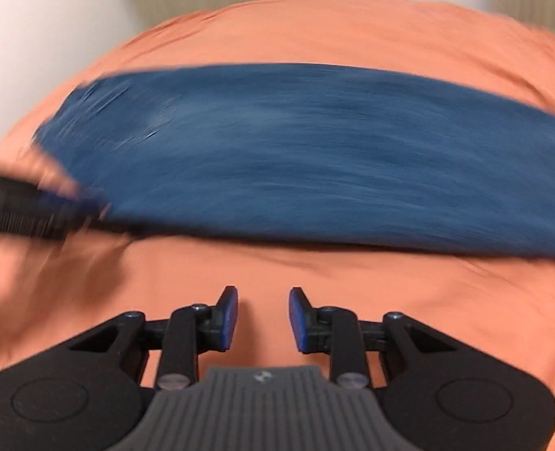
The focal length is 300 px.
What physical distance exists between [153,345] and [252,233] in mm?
97

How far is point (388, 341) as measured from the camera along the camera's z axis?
0.080 metres

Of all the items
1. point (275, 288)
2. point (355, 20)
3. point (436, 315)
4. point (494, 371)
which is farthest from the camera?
point (355, 20)

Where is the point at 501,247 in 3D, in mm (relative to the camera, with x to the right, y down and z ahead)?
(126, 13, 136)

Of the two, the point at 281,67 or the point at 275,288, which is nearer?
the point at 275,288

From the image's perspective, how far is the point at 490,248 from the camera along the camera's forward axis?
139 millimetres

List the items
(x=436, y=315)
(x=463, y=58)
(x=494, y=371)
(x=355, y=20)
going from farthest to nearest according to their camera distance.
(x=355, y=20), (x=463, y=58), (x=436, y=315), (x=494, y=371)

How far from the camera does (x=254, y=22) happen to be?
514 mm

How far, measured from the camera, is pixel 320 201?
0.176 meters

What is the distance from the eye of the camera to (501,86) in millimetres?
241

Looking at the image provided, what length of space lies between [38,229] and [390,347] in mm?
212

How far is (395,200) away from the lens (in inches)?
6.60

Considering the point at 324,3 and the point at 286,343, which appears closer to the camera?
the point at 286,343

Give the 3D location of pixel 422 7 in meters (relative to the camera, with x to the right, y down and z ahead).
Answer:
(0.325, -0.482, 0.484)

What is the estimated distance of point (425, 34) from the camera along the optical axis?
13.94 inches

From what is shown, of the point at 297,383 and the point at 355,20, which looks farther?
the point at 355,20

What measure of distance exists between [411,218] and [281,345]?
3.81 inches

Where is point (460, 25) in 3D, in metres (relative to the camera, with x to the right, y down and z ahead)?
(0.337, -0.362, 0.385)

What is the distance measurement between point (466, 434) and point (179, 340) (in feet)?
0.233

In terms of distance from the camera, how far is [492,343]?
0.353 feet

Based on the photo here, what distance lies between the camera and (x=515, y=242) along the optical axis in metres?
0.134

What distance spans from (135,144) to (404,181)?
0.238 metres

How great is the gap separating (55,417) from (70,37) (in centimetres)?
156.9
